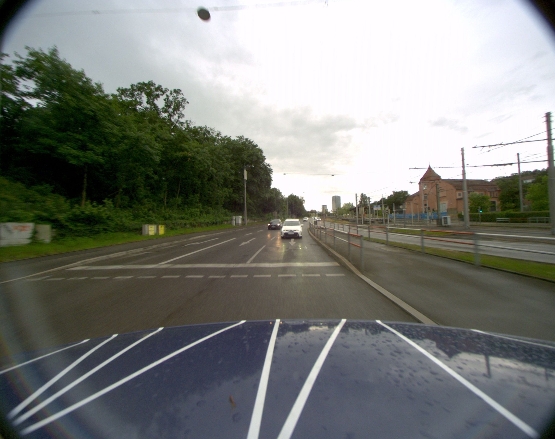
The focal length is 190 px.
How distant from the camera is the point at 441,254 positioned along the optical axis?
7.93 m

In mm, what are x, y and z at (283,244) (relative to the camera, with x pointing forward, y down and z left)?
(12851, 1533, -320)

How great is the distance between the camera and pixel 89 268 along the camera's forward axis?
774 centimetres

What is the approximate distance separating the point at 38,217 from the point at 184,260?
975 centimetres

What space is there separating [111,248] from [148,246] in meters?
1.77

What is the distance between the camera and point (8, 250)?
367 inches

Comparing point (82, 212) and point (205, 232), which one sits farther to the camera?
point (205, 232)

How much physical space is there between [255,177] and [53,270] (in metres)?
41.1

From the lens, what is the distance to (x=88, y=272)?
694cm

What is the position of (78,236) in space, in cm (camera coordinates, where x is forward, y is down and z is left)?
(1257, 97, 1292)

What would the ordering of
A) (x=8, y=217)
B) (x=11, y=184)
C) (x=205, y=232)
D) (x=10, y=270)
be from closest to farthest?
(x=10, y=270), (x=8, y=217), (x=11, y=184), (x=205, y=232)

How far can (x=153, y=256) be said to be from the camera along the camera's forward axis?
9793mm

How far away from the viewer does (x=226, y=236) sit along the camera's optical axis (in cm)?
1959

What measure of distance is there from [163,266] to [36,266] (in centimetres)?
496

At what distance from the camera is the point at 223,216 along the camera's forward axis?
33.3m

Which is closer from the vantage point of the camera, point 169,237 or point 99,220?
point 99,220

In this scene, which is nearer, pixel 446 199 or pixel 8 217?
pixel 8 217

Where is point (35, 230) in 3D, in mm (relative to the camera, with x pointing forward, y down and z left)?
(10461, 481, 13044)

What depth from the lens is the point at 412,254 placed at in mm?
8268

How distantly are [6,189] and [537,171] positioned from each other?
10950 cm

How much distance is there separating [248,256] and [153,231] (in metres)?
12.1

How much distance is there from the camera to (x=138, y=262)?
27.4ft

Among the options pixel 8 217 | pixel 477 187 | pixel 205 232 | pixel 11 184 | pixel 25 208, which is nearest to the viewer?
pixel 8 217
